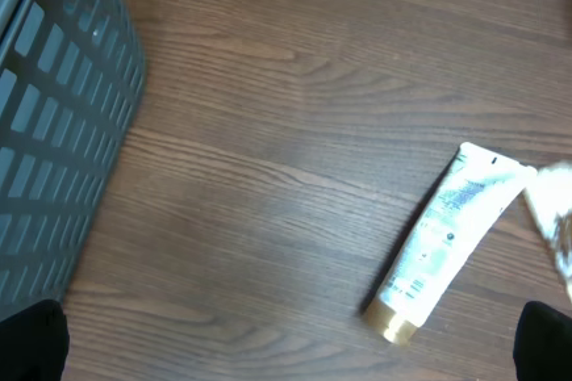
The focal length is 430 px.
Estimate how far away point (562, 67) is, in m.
0.466
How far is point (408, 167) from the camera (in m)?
0.447
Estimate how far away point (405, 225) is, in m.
0.438
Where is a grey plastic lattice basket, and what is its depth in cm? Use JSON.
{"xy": [4, 54], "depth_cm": 19.0}
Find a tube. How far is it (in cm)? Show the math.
Pixel: (487, 179)
Opposite edges: (372, 327), (501, 155)
Apparent size = √((501 − 372)² + (327 − 155)²) = 215 px
True size ≈ 20.9 cm
Depth = focal length × true size / apparent size = 430 × 20.9 / 215 = 41.8 cm
